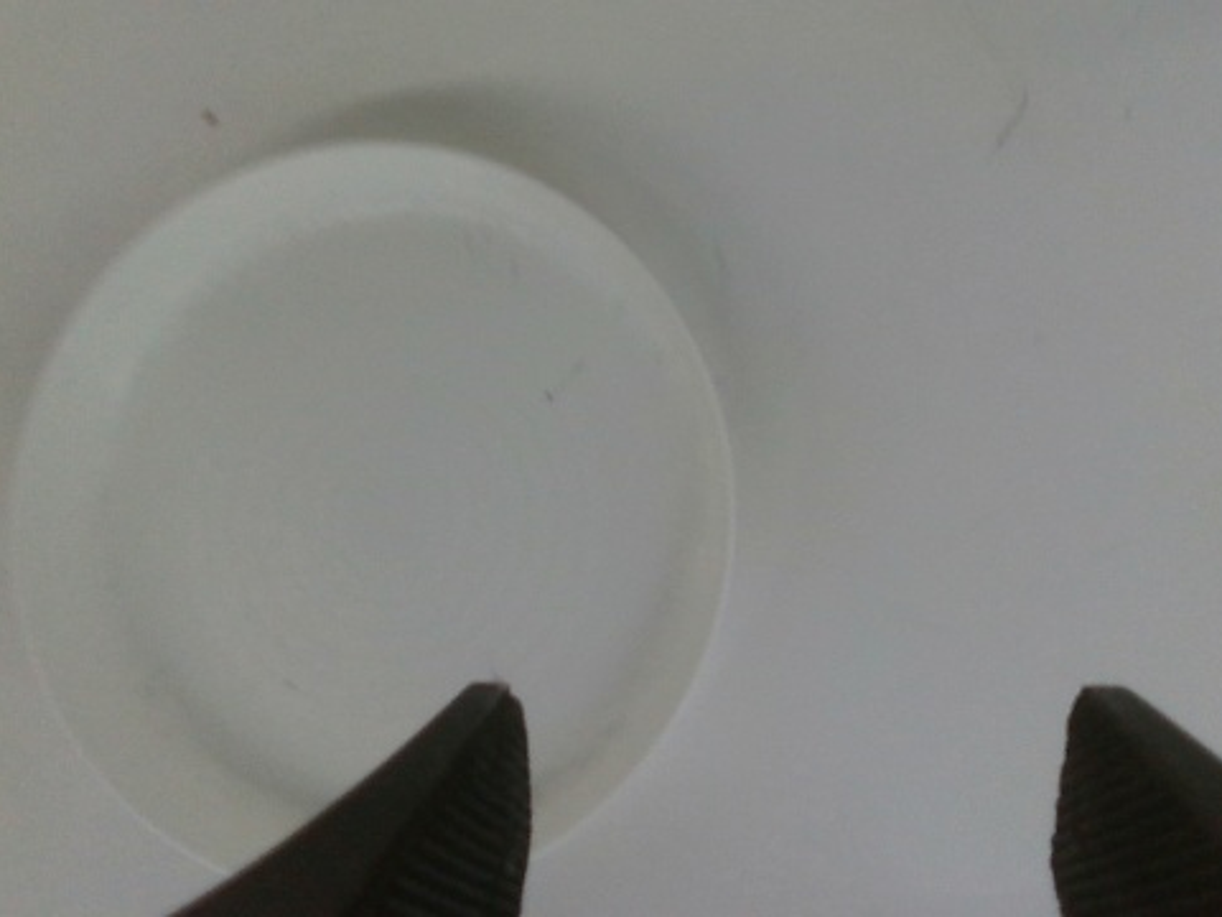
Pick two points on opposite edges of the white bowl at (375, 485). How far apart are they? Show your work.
True size ≈ 18.8 cm
Opposite edges: (10, 524), (731, 476)
Size in pixels = √((731 − 10)² + (524 − 476)²) = 723 px
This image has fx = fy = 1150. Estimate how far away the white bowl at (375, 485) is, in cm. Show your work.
Distance = focal length × true size ÷ size in pixels = 1150 × 18.8 ÷ 723 = 29.9 cm
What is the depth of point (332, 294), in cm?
30.1
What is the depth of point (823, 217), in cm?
28.1
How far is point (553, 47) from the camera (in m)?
0.296
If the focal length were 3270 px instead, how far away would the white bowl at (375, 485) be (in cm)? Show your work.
Distance = focal length × true size ÷ size in pixels = 3270 × 18.8 ÷ 723 = 85.0 cm
